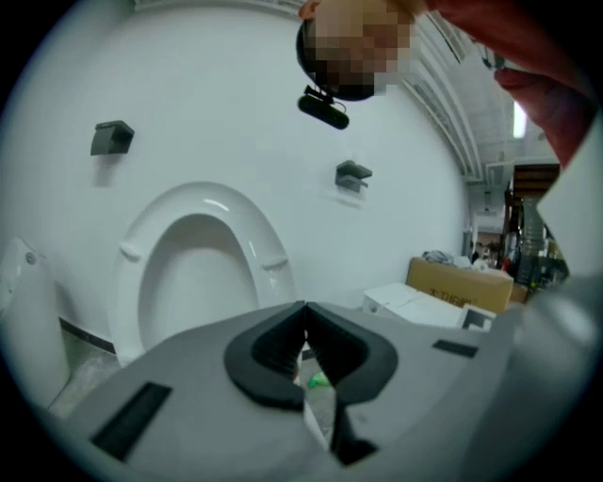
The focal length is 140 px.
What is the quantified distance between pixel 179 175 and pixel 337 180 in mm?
679

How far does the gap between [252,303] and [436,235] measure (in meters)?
1.93

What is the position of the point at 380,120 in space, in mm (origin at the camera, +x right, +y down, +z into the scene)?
(552, -864, 780)

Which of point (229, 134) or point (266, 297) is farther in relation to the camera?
point (229, 134)

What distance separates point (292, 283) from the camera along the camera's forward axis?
0.26 m

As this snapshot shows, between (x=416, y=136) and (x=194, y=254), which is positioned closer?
(x=194, y=254)

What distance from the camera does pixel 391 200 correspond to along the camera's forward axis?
0.86 meters

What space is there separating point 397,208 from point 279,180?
2.740ft

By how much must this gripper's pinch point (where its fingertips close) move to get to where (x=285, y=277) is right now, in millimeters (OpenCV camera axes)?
(-41, 15, 143)

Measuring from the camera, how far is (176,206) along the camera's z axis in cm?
18.5

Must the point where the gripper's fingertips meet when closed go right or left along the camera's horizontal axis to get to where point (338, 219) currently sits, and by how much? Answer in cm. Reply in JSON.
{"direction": "right", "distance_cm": 16.5}

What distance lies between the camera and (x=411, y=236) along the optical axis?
40.01 inches

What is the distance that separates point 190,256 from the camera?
0.22m

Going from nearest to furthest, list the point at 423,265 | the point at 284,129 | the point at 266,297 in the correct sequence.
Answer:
the point at 266,297, the point at 284,129, the point at 423,265

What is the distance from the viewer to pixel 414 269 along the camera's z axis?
1024mm

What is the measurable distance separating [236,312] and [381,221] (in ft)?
2.92

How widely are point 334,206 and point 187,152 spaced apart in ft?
2.20

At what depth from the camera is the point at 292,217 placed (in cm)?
59.6

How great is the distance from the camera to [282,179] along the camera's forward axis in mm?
559

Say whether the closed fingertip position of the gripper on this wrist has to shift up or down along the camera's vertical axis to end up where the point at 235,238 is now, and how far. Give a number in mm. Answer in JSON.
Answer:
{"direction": "up", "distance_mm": 55}

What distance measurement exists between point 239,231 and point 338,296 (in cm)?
69.2

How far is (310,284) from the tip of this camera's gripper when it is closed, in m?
0.58

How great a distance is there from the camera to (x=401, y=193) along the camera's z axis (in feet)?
2.99

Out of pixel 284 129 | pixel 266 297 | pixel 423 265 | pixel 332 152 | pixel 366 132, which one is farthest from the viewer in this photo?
pixel 423 265

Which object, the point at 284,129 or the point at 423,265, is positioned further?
the point at 423,265

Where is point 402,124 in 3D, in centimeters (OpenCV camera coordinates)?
(88.1, -103.0, 90.9)

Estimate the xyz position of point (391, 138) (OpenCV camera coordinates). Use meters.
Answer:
(0.656, -0.760, 0.837)
